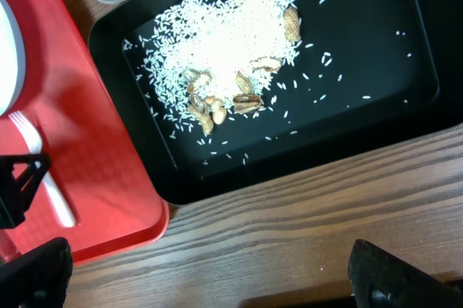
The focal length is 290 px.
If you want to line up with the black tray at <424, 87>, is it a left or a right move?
For the black tray at <424, 87>, it's right.
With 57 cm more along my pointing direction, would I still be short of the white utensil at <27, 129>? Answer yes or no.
no
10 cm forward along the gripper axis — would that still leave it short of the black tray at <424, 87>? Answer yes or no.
yes
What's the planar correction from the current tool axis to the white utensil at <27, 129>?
To line the gripper up with the white utensil at <27, 129> in its own frame, it should move 22.2 cm to the left and 5.4 cm down.
